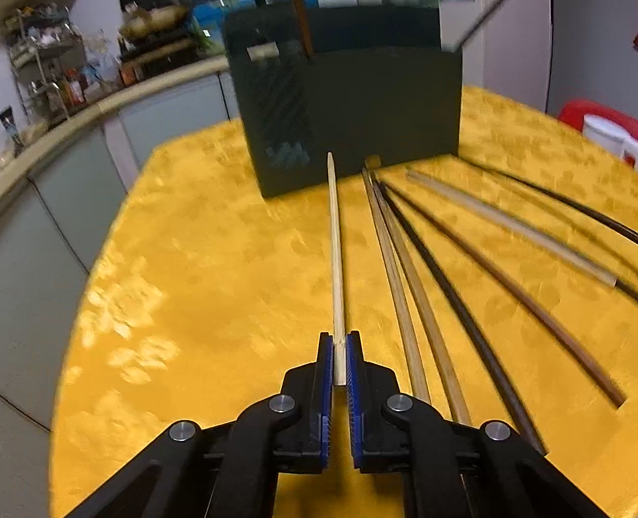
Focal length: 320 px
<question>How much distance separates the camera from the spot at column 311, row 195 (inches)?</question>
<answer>10.6 inches</answer>
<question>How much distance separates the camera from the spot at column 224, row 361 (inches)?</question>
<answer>6.2 inches</answer>
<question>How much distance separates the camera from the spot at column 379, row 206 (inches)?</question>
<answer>9.4 inches</answer>
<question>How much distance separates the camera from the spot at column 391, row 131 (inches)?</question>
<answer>10.3 inches</answer>
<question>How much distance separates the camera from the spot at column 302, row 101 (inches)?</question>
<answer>8.8 inches</answer>
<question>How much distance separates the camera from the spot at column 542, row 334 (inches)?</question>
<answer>5.4 inches</answer>
